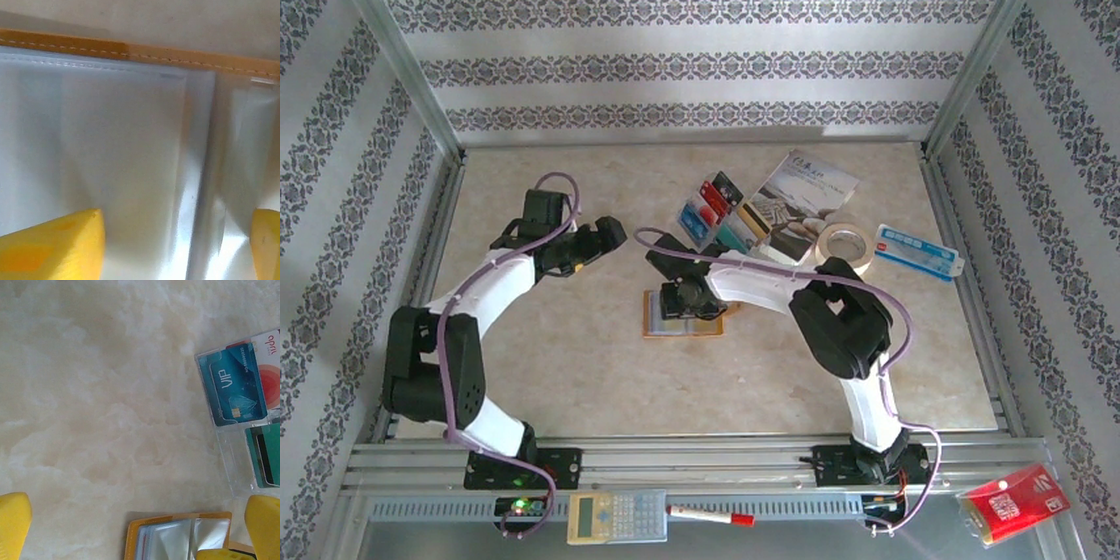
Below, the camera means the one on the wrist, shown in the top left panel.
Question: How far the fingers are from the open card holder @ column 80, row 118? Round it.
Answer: approx. 0.04 metres

